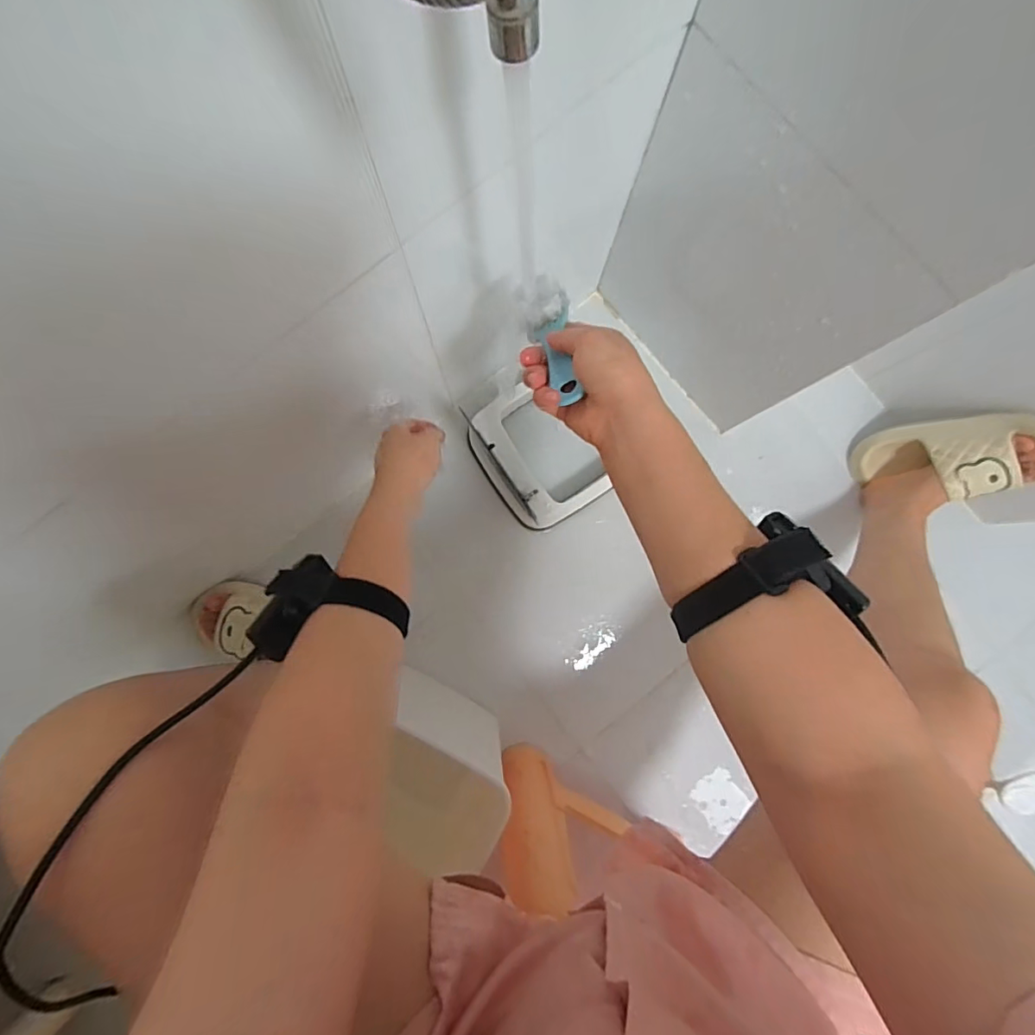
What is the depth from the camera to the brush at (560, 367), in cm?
40.4
